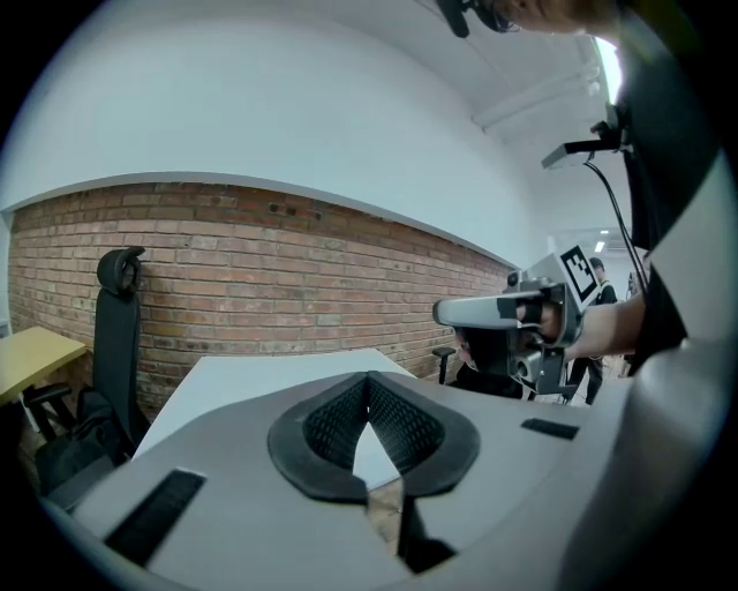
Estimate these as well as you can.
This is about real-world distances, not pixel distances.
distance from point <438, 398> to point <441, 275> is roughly 114.1 centimeters
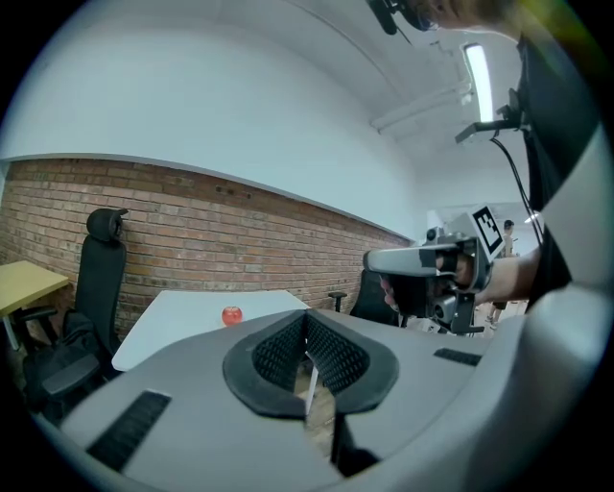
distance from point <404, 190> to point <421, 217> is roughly 89.9 centimeters
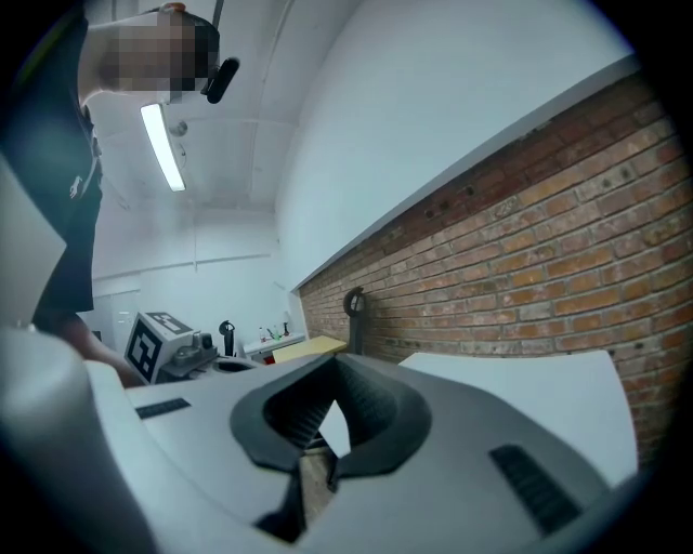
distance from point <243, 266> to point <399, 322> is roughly 228.7 centimeters
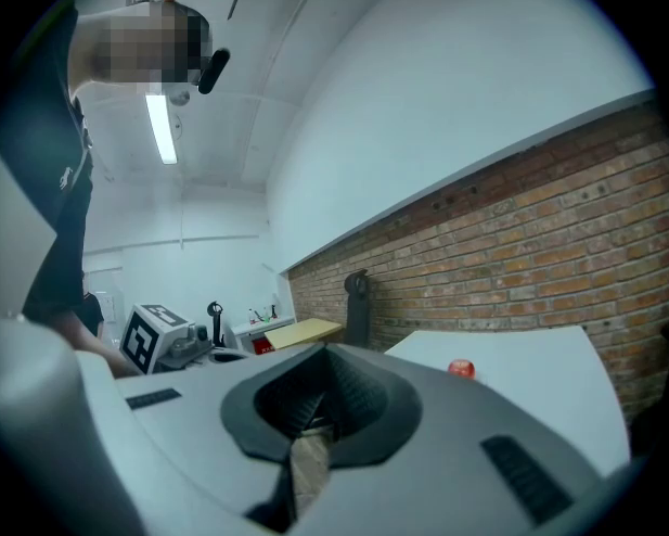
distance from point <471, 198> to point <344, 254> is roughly 93.4 centimeters
